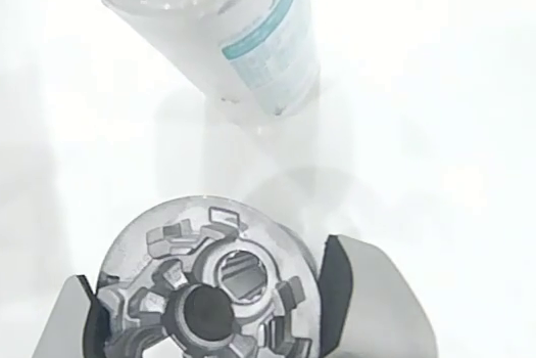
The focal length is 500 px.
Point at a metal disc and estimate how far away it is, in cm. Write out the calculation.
Location: (209, 299)
Edge pixels: (109, 314), (319, 314)
Size in the image = 319 − 109 = 210 px
Real size ≈ 4.6 cm
Distance = focal length × real size / size in the image = 500 × 4.6 / 210 = 11.0 cm
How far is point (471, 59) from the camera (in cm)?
15.4
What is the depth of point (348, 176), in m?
0.168
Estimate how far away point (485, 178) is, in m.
0.157
